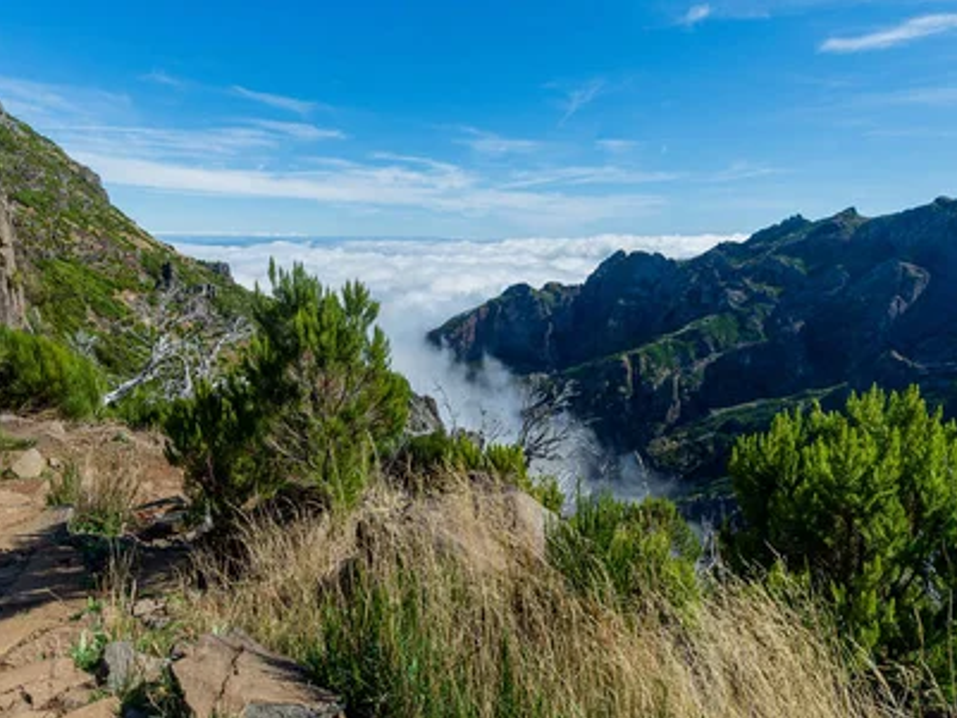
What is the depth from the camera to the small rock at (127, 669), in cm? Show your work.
Edge pixels: (102, 666), (161, 666)
Real span across the line of sight ≈ 29.4 cm
Apparent span = 161 - 102 = 59 px
Focal length ≈ 670 px
Depth = focal length × real span / apparent span = 670 × 29.4 / 59 = 333.9 cm
